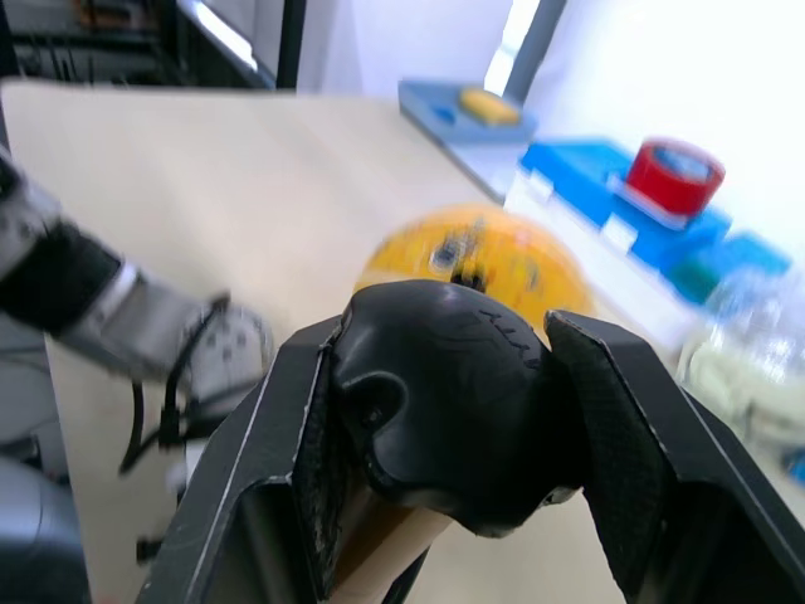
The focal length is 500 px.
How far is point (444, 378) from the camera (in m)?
0.07
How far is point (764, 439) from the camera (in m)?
0.40
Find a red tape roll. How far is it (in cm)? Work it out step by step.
Location: (672, 173)
Opposite edges: (640, 151), (710, 197)
Size in pixels = sqrt((710 - 640)**2 + (197 - 151)**2) = 84 px
Physical size ~ 9.1 cm
Depth = focal length * physical size / size in pixels = 500 * 9.1 / 84 = 54.2 cm
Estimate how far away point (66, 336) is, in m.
0.26
